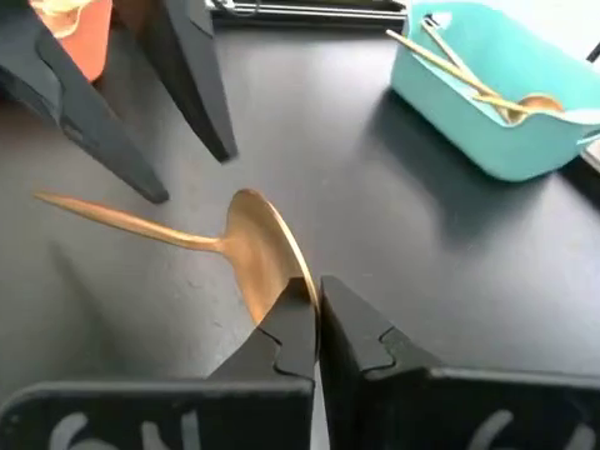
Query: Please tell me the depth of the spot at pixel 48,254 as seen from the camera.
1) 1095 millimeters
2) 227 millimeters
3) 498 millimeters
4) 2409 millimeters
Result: 2) 227 millimeters
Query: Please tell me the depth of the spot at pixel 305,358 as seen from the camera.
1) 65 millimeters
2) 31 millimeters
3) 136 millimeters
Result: 1) 65 millimeters
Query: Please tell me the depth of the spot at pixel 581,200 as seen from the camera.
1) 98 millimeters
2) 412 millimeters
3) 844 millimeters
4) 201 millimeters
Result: 2) 412 millimeters
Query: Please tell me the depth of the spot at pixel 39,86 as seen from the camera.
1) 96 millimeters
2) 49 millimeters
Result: 1) 96 millimeters
